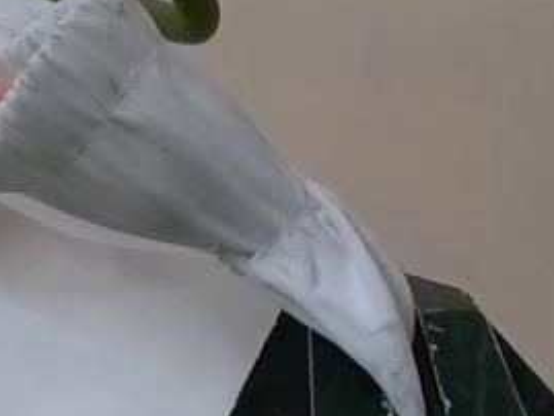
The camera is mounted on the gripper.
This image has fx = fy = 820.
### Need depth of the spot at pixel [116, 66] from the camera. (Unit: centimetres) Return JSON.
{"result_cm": 6.2}

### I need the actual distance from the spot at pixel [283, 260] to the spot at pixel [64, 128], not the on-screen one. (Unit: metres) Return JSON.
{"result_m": 0.021}

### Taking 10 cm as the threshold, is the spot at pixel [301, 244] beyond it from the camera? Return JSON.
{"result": false}

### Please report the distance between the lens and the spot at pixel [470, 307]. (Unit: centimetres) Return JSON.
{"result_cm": 7.2}

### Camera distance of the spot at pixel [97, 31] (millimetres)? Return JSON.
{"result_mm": 61}

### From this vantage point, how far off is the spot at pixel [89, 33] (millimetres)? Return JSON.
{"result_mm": 61}

